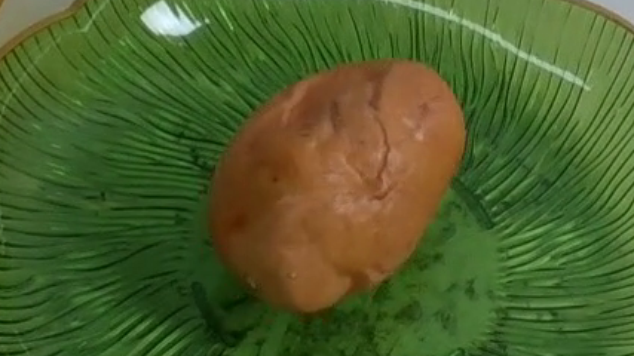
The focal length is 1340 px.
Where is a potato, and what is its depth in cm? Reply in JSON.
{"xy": [340, 160], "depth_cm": 39.4}
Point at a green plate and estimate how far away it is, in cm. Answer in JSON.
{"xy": [564, 309], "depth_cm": 44.3}
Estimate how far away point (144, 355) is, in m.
0.41
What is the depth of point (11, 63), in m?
0.43
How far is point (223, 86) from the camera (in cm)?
47.9
